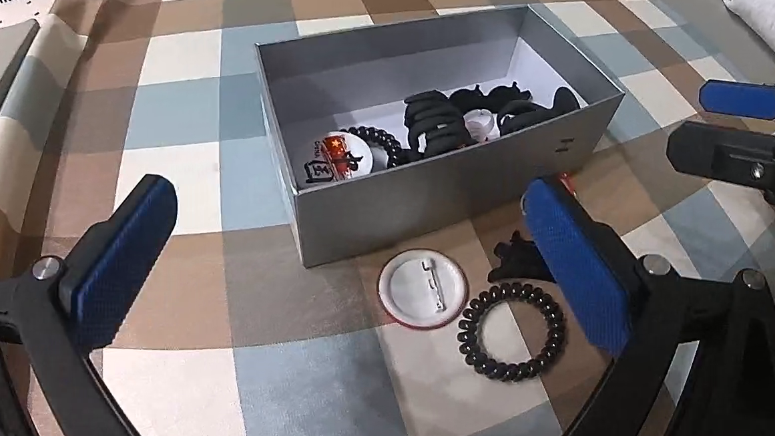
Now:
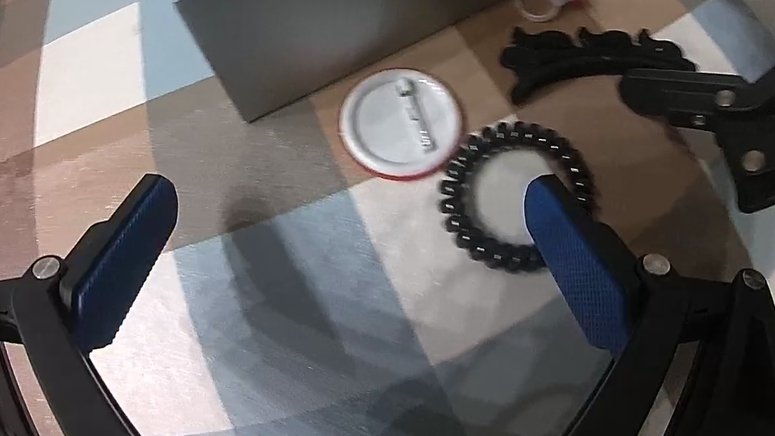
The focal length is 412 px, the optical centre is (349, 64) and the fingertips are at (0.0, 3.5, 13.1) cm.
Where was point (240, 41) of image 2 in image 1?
[325, 223]
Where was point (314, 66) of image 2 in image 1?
[365, 239]
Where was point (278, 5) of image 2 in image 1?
[358, 206]
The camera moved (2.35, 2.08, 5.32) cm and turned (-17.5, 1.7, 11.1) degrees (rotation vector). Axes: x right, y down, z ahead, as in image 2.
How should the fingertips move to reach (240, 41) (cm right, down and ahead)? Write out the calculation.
In image 1: (325, 223)
Lens distortion: small
Corrected for the turn = (325, 223) rotated by (17.5, -1.7, -11.1) degrees = (332, 93)
Shift in x = 332 − 240 = 92 px
Pixels from centre = 332 − 349 = -17 px
Depth = (focal length × move right − pixels from centre × move ahead) ÷ shift = (412 × 2.35 − (-17) × 5.32) ÷ 92 = (968.2 − (-90.44)) ÷ 92 = 1058.64 ÷ 92 = 11.5 cm
Right of the camera = (x − centre x) × depth ÷ focal length = (240 − 349) × 11.5 ÷ 412 = -3.0 cm
Down from the camera = (y − centre y) × depth ÷ focal length = (41 − 64) × 11.5 ÷ 412 = -0.6 cm
Offset = (right, down, depth) − fingertips = (-3.0, -0.6, 11.5) − (0.0, 3.5, 13.1) = (-3.0, -4.1, -1.6) cm
Between the fingers? no
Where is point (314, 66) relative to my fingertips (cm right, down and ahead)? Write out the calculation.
In image 1: (365, 239)
Lens distortion: small
Corrected for the turn = (365, 239) rotated by (17.5, -1.7, -11.1) degrees = (371, 100)
Shift in x = 371 − 314 = 57 px
Pixels from centre = 371 − 349 = 22 px
Depth = (focal length × move right − pixels from centre × move ahead) ÷ shift = (412 × 2.35 − 22 × 5.32) ÷ 57 = (968.2 − 117.04) ÷ 57 = 851.16 ÷ 57 = 14.9 cm
Right of the camera = (x − centre x) × depth ÷ focal length = (314 − 349) × 14.9 ÷ 412 = -1.3 cm
Down from the camera = (y − centre y) × depth ÷ focal length = (66 − 64) × 14.9 ÷ 412 = 0.1 cm
Offset = (right, down, depth) − fingertips = (-1.3, 0.1, 14.9) − (0.0, 3.5, 13.1) = (-1.3, -3.4, 1.8) cm
Between the fingers? no
